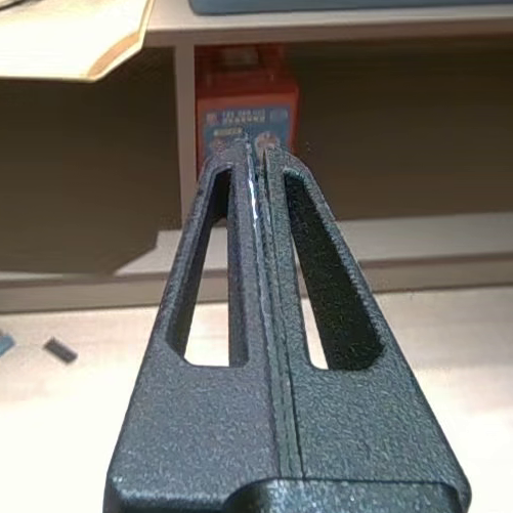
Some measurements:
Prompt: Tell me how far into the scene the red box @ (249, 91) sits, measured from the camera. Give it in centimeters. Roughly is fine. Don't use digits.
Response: Eighty-four centimetres

